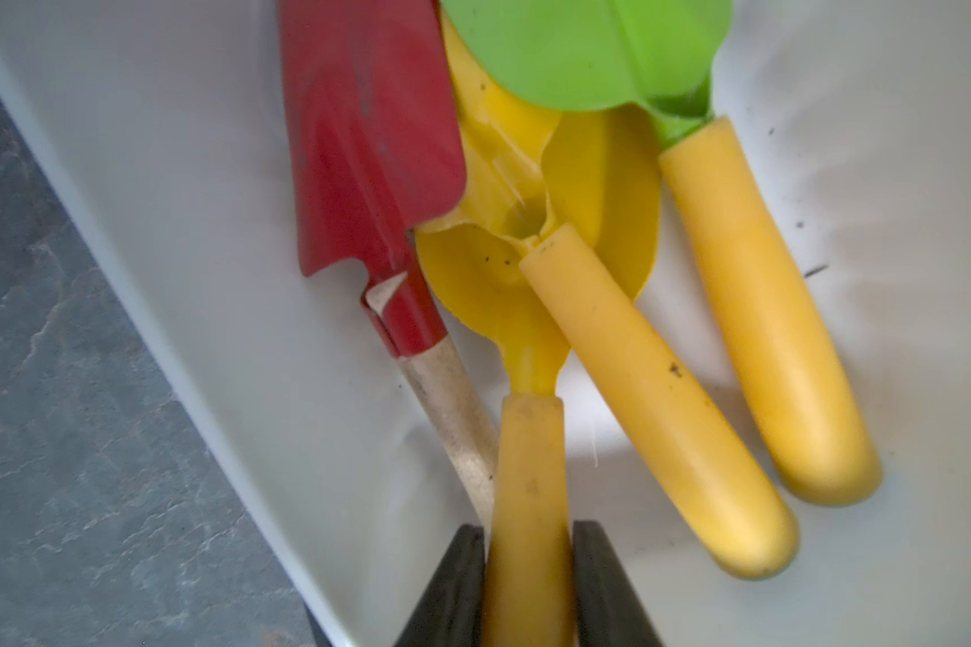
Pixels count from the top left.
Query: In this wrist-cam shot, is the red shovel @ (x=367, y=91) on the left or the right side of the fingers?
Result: Left
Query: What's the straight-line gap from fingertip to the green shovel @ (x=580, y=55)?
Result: 11.1cm
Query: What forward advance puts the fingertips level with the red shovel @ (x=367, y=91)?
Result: 4.8cm
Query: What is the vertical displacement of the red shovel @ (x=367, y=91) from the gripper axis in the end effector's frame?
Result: Up by 9.5cm
